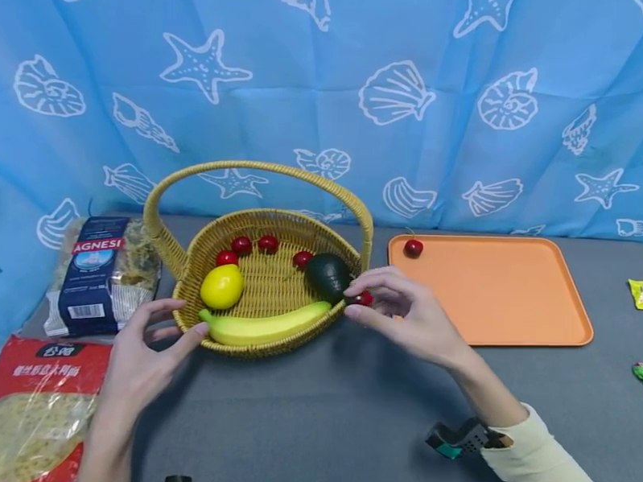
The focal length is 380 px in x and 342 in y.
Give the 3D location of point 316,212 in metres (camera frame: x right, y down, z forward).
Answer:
(-0.007, -0.056, 0.695)

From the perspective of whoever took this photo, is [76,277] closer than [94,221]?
Yes

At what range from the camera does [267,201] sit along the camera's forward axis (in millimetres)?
692

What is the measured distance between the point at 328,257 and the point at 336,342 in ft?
0.455

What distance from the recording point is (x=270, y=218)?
647 mm

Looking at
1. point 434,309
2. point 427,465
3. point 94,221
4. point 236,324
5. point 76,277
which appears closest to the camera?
point 434,309

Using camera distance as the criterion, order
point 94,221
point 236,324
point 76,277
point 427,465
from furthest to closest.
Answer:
1. point 94,221
2. point 76,277
3. point 236,324
4. point 427,465

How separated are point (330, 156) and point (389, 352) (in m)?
0.331

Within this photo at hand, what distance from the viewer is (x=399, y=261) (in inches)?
25.43

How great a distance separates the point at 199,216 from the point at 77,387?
1.190 ft

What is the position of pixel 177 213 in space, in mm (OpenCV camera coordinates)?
(-258, -56, 740)

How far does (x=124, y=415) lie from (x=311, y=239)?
1.147 ft

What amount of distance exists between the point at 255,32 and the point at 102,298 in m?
0.432

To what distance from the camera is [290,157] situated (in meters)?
0.583

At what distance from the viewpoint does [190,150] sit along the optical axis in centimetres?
59.6

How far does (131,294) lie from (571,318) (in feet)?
2.135

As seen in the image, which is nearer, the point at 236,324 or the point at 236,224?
the point at 236,324

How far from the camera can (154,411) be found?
1.698 ft

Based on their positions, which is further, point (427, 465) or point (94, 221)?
point (94, 221)

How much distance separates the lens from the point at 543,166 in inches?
21.26

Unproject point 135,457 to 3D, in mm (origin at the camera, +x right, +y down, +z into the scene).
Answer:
(-218, 287, 490)

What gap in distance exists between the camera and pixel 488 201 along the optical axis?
602 mm

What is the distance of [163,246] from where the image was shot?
50.0 centimetres
